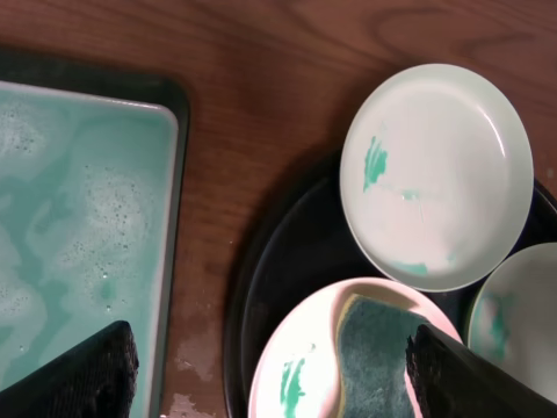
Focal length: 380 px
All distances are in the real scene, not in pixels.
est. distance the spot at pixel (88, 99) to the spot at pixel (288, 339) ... 23.0 centimeters
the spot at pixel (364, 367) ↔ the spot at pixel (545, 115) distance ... 32.9 centimeters
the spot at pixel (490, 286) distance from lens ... 32.2 centimeters
